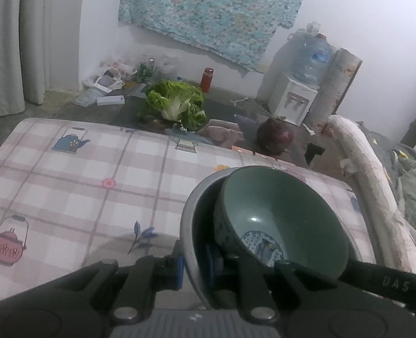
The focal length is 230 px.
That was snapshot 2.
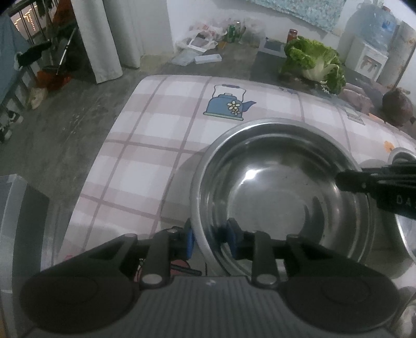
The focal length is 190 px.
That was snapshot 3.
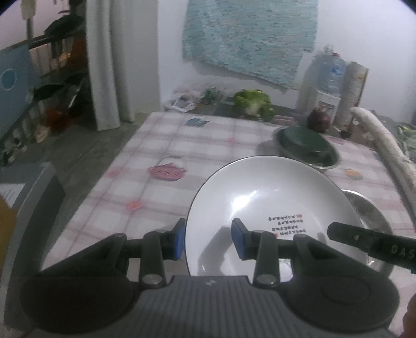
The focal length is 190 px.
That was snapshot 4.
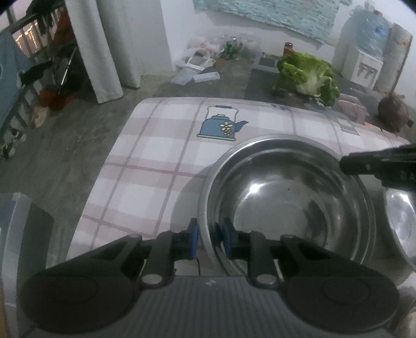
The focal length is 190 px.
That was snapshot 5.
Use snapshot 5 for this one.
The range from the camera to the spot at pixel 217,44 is 142.8 cm.
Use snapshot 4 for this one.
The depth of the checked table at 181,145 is 44.9 cm.
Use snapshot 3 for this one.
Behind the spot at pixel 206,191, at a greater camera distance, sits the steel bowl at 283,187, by 2.7 cm.
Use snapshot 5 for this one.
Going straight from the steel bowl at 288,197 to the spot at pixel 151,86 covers 136.6 cm.
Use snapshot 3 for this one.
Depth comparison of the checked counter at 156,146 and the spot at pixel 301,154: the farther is the checked counter at 156,146.
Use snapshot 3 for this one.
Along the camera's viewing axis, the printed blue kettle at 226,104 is 25.7 cm out.
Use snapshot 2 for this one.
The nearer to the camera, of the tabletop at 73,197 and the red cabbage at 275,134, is the tabletop.
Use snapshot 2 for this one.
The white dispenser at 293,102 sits 175.7 cm from the camera.
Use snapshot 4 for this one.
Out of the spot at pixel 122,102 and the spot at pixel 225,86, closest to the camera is the spot at pixel 122,102.
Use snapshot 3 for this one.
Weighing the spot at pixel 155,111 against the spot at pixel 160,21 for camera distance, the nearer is the spot at pixel 155,111.
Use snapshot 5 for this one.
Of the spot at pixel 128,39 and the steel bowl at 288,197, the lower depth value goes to the steel bowl at 288,197.
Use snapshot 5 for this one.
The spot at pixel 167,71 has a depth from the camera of 135.8 cm.
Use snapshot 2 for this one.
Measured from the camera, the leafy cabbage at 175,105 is 55.6 cm away.
